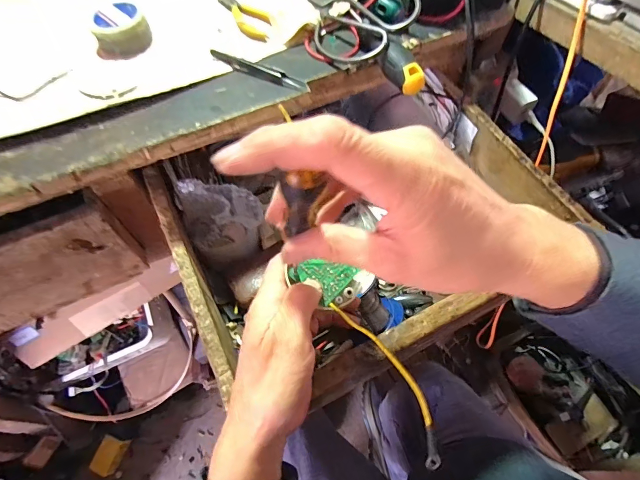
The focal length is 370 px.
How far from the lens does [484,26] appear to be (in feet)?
1.34

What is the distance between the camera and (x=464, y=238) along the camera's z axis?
0.18 metres

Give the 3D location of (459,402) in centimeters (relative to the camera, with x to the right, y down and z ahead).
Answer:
(19.0, 22.2, 50.0)

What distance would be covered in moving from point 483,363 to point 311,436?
61.0cm

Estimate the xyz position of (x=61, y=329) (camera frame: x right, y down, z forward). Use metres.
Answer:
(-0.480, 0.167, 0.681)

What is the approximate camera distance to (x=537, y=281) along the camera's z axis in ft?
0.63

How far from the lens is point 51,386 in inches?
30.43

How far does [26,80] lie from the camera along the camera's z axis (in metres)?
0.35

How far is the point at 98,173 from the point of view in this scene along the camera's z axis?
307mm

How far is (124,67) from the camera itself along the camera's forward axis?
36.4cm

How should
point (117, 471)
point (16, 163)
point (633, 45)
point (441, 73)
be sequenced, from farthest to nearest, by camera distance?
1. point (117, 471)
2. point (441, 73)
3. point (633, 45)
4. point (16, 163)

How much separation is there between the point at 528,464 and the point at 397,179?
449mm

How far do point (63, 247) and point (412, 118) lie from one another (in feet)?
1.44

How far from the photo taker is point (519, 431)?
83.9 centimetres

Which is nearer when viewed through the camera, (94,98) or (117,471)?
(94,98)

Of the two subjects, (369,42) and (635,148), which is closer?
(369,42)

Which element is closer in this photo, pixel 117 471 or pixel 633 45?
pixel 633 45

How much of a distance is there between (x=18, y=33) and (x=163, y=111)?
8.49 inches

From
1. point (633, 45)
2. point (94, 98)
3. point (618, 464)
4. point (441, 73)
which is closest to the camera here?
point (94, 98)

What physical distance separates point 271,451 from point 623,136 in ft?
2.66

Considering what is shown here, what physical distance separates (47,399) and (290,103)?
0.83 m

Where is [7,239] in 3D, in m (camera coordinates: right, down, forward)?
(-0.293, 0.000, 0.344)

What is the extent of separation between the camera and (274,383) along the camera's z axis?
0.23 metres
